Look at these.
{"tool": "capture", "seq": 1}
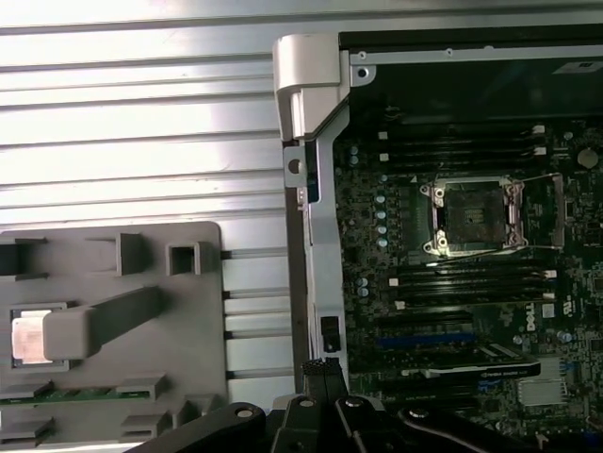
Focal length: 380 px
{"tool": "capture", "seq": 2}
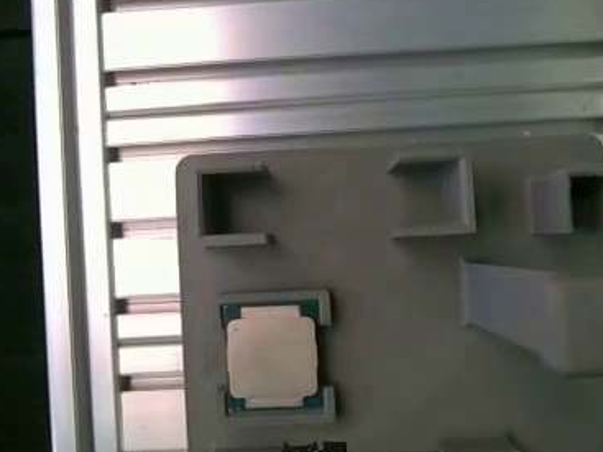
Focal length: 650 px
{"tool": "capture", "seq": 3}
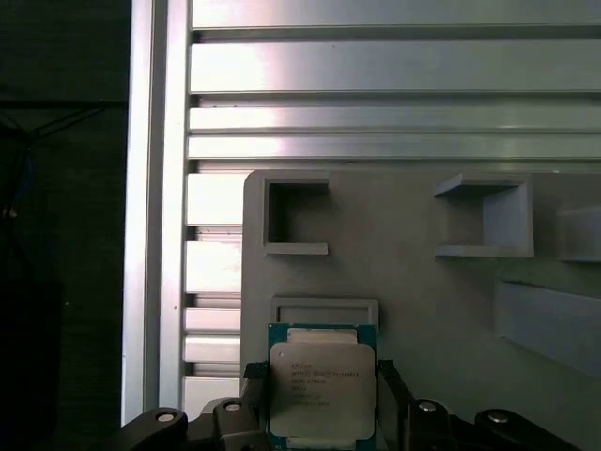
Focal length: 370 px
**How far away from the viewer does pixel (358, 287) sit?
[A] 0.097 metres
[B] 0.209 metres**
B

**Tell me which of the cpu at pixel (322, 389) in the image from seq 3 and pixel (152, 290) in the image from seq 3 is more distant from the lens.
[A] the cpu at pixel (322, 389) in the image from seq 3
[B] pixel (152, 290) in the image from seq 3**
B

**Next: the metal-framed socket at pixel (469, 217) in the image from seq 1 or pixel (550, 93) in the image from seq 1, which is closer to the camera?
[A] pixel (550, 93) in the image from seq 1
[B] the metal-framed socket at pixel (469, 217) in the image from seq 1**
A

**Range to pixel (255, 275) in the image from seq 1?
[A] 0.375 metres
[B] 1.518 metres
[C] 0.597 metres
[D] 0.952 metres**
A

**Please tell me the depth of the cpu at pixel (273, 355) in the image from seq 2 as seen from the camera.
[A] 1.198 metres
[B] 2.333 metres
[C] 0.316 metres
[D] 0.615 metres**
C

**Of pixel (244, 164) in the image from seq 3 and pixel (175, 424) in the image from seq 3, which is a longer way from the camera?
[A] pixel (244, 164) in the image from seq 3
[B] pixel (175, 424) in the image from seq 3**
A

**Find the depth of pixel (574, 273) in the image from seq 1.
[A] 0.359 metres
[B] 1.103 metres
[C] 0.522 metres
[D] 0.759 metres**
A

